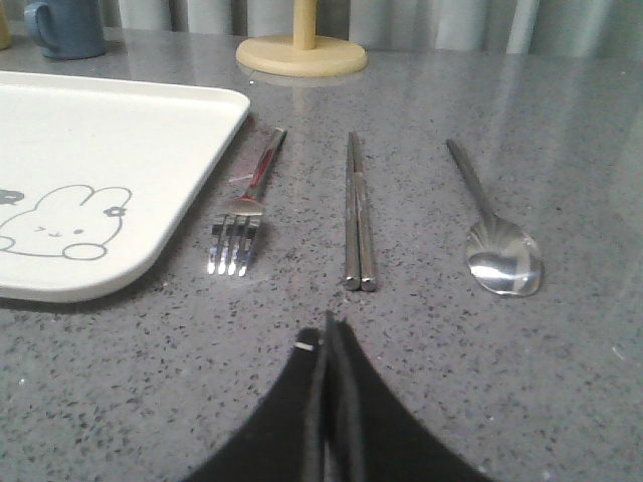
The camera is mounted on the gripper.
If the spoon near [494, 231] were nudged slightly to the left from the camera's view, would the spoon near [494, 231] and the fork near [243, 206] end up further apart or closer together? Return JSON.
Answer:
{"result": "closer together"}
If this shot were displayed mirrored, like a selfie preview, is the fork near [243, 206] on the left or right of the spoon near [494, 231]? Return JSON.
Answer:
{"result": "right"}
